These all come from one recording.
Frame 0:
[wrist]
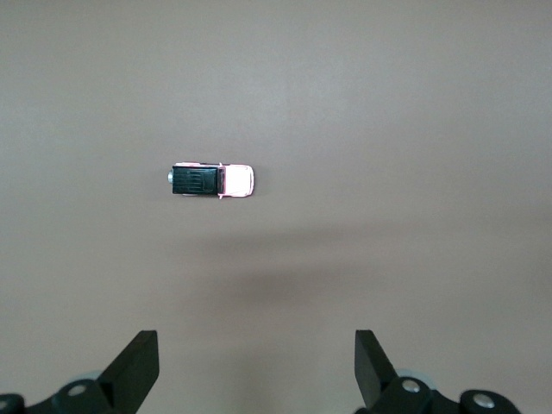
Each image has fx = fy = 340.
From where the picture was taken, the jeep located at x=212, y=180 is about 50.9 centimeters away.
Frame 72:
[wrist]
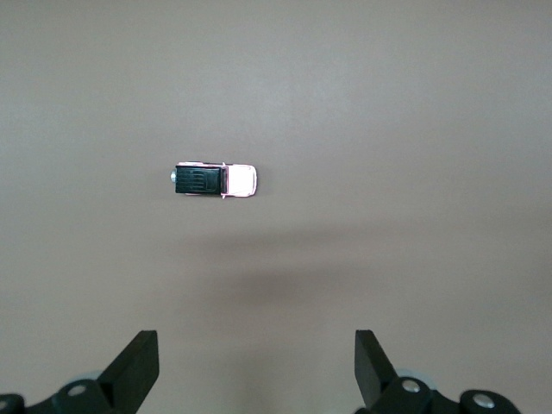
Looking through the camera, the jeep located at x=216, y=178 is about 50.8 centimeters away.
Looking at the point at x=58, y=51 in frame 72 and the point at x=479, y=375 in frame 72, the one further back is the point at x=479, y=375 in frame 72.
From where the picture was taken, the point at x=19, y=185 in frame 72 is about 56.0 centimeters away.
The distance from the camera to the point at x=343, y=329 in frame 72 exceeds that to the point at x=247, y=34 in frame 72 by 7.9 centimeters.
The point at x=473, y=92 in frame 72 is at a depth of 52.4 centimeters.
